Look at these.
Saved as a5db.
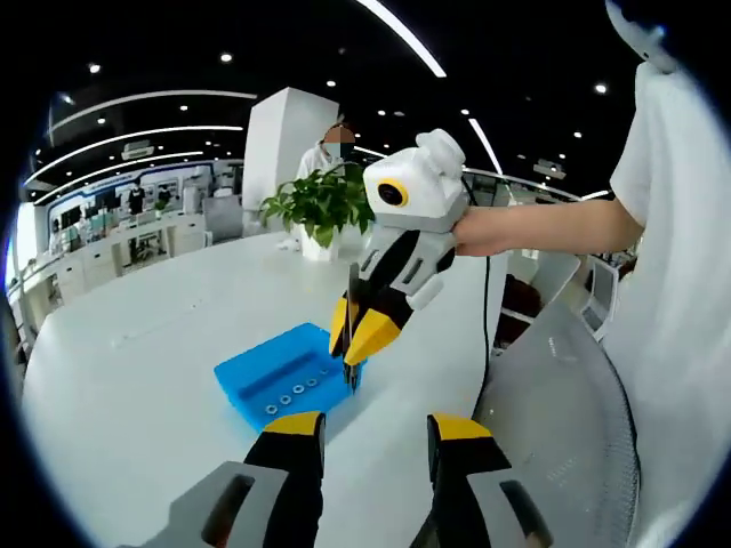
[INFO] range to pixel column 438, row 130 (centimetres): 15.5
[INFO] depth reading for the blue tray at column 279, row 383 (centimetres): 30.4
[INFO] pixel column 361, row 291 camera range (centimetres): 20.2
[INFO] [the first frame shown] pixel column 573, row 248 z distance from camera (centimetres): 20.6
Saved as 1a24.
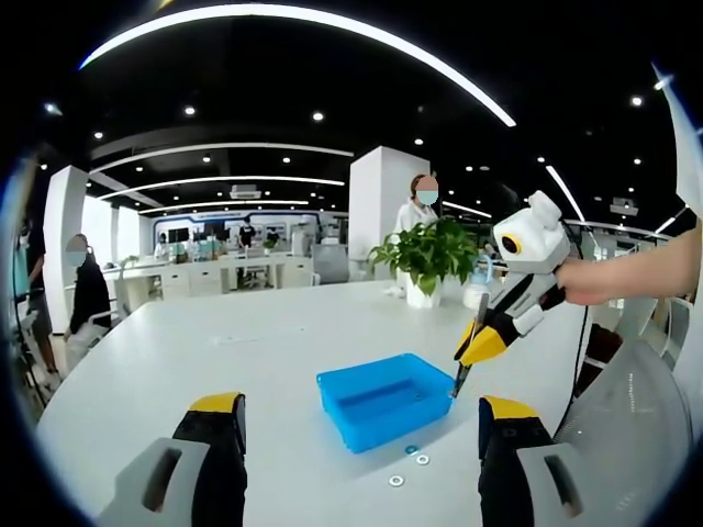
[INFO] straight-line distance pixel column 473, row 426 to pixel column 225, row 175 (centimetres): 529.5
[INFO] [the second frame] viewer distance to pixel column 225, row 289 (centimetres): 249.8
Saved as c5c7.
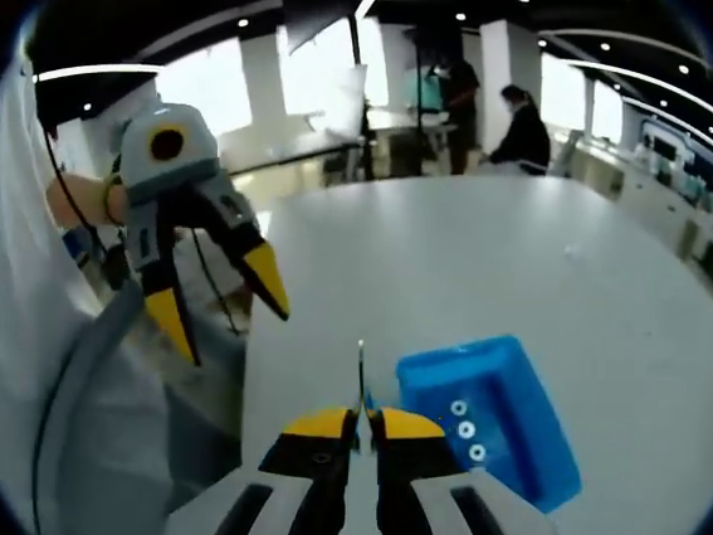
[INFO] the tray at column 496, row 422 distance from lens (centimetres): 20.0
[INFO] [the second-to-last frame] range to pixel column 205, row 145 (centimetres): 247.9
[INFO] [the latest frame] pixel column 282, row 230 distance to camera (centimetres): 54.9
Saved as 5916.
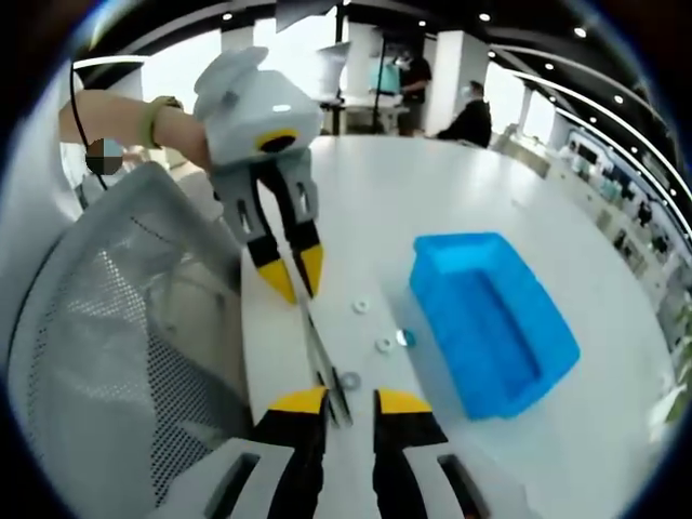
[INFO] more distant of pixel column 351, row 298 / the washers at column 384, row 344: pixel column 351, row 298
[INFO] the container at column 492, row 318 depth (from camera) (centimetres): 20.6
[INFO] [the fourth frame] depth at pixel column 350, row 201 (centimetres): 34.2
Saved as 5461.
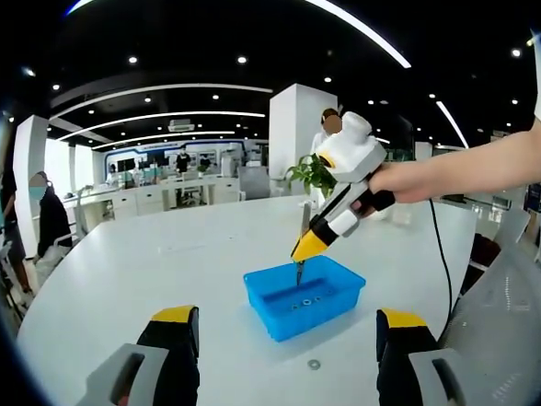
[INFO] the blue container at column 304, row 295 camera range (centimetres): 31.9
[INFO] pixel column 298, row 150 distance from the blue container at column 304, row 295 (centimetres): 294.1
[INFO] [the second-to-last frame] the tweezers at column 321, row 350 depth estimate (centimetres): 18.2
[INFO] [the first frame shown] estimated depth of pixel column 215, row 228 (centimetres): 194.6
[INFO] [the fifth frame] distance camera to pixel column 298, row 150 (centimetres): 304.9
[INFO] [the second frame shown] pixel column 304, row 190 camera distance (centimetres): 470.9
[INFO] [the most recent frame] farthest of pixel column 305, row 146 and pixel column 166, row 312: pixel column 305, row 146
